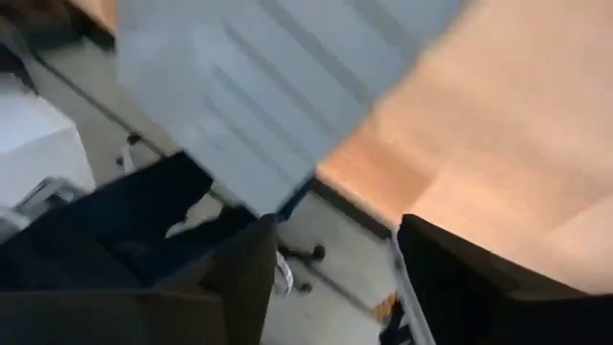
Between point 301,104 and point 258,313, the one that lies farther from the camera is point 301,104.
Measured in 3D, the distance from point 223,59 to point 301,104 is 0.055m.
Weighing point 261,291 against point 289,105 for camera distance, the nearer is point 261,291.
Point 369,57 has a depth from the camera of 0.138m.
